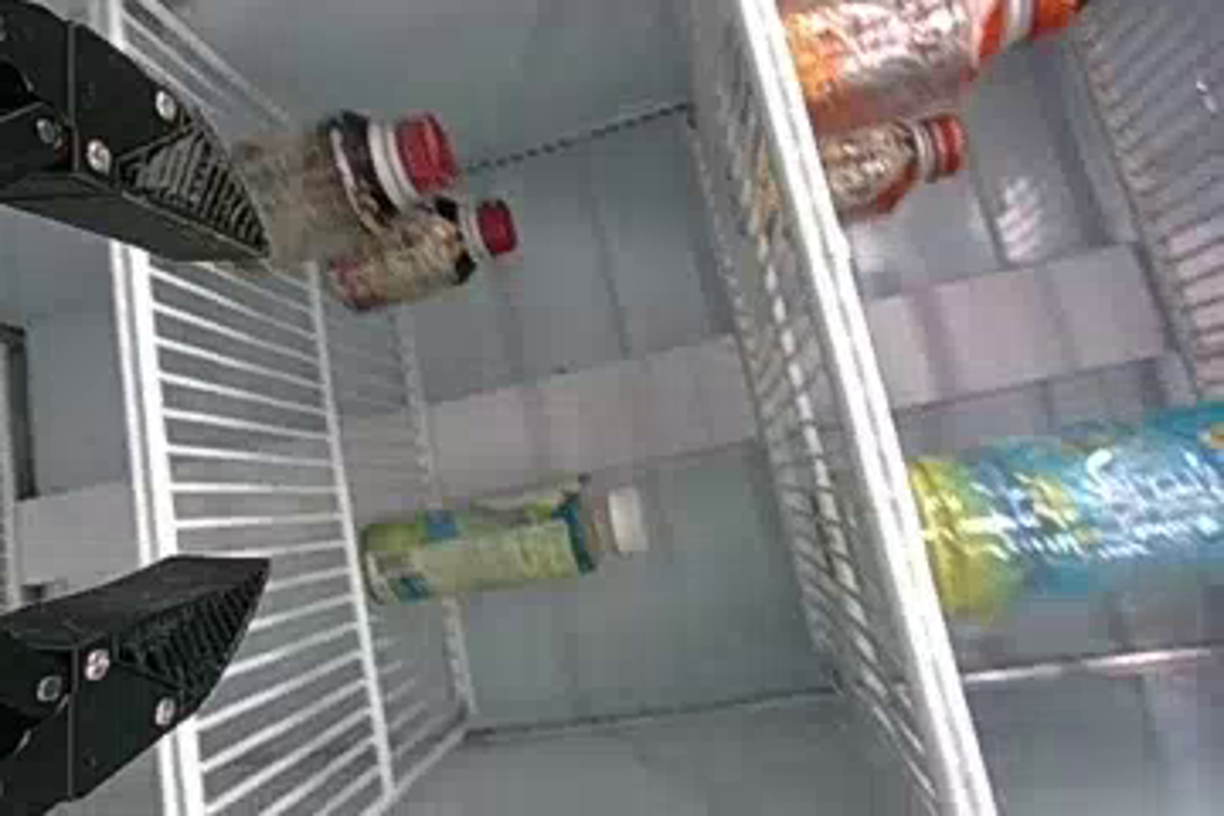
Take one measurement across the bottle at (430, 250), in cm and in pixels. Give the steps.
True span ≈ 13.1 cm
Edge pixels: (338, 297), (508, 212)
Apparent span = √((508 - 338)² + (297 - 212)²) = 190 px
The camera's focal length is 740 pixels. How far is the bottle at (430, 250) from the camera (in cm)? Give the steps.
Distance from the camera = focal length · true span / apparent span = 740 · 13.1 / 190 = 51.0 cm
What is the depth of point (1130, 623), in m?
0.493
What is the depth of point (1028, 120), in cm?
56.6
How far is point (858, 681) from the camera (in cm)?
47.4
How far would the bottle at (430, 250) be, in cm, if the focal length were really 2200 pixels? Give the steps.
Distance from the camera = focal length · true span / apparent span = 2200 · 13.1 / 190 = 151.7 cm
